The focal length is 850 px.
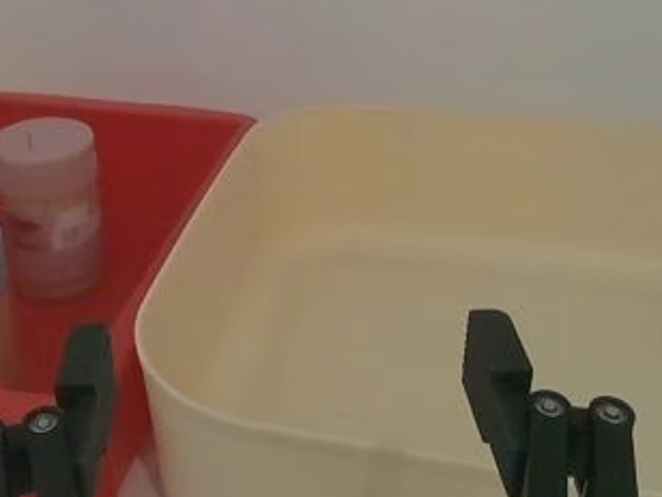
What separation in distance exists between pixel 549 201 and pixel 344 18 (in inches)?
6.10

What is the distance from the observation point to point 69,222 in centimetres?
39.4

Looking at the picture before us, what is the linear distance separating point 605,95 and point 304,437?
32.1 cm

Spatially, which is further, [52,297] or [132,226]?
[132,226]

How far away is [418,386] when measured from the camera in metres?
0.388

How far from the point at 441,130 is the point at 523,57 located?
74mm

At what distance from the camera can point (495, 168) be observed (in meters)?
0.457

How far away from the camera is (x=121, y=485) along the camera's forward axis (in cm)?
32.5

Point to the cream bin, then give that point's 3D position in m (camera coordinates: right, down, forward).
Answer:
[465,282], at (0.069, 0.017, 0.451)

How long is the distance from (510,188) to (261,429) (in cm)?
25.9

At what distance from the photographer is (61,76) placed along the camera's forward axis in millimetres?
542

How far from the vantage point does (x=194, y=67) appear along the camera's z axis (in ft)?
1.717

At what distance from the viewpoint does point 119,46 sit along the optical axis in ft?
1.722

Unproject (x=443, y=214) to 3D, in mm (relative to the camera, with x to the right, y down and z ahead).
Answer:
(61, -20, 472)

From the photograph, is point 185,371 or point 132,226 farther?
point 132,226

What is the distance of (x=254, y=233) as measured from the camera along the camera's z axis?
0.438 metres

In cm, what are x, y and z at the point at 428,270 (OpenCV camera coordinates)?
(5.1, 1.0, 45.9)

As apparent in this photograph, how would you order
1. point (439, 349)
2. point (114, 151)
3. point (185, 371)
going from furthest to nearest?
1. point (114, 151)
2. point (439, 349)
3. point (185, 371)
